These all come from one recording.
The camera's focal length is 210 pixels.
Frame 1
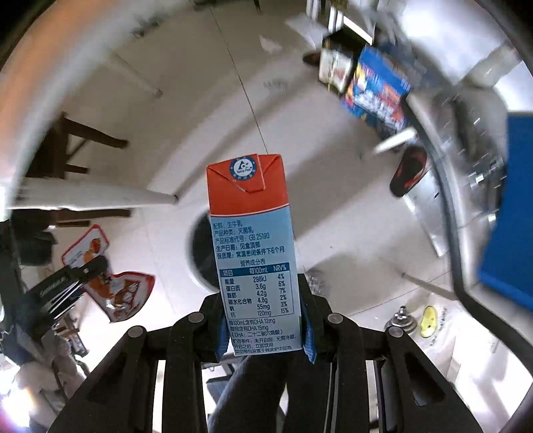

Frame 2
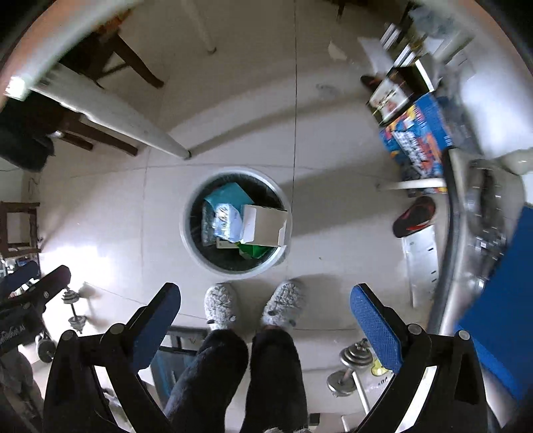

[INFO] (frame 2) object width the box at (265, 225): 3.4 inches.
